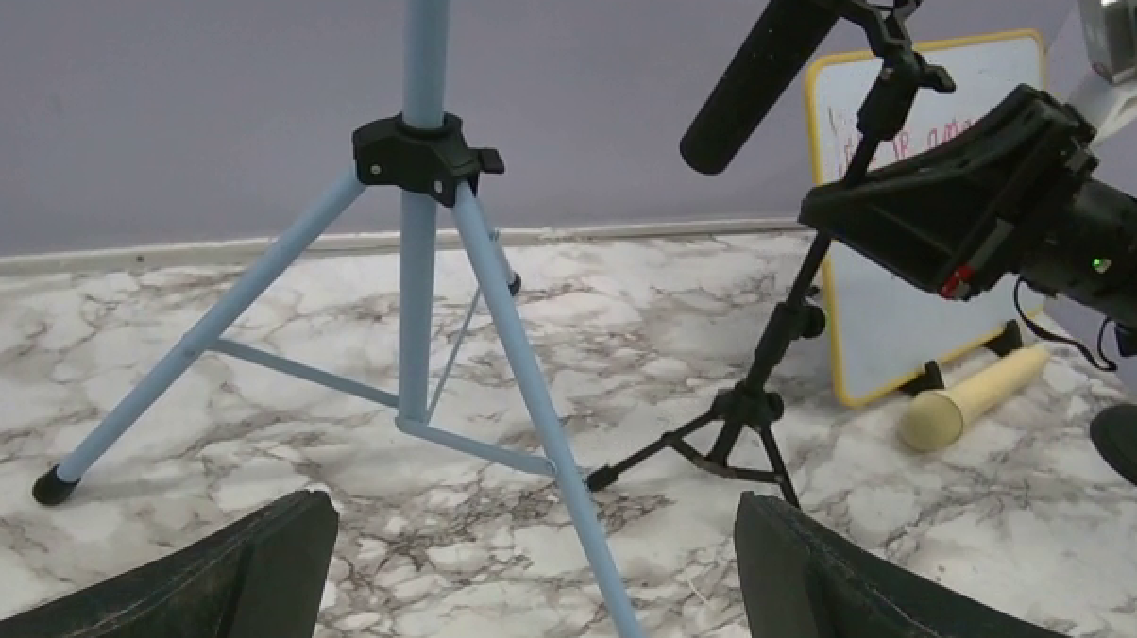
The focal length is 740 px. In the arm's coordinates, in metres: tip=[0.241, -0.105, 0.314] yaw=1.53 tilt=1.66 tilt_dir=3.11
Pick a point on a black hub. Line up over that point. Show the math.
Black hub: pixel (422, 151)
Where the gripper would land: below the image
Error right in the image ≈ -0.052 m
Error up in the image ≈ 0.241 m
Image right, in the arm's axes = (cos(yaw), sin(yaw)) = (cos(1.53), sin(1.53)) = (0.041, 0.999)
Image up, in the arm's axes = (-sin(yaw), cos(yaw)) = (-0.999, 0.041)
Move = error right × image right + error up × image up = -0.052 × (0.041, 0.999) + 0.241 × (-0.999, 0.041) = (-0.243, -0.042) m
New position = tip + move = (0.241, -0.105) + (-0.243, -0.042) = (-0.002, -0.147) m
Length of the move = √((-0.243)² + (-0.042)²) = 0.247 m
Lined up to begin with (within 0.02 m)? 0.247 ≥ 0.02, so no
